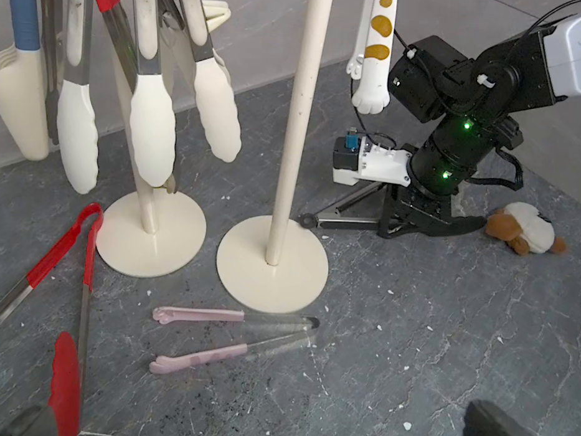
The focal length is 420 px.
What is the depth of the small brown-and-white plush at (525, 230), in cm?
54.5
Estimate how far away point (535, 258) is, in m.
0.560
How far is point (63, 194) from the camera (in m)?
0.583
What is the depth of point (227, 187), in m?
0.613
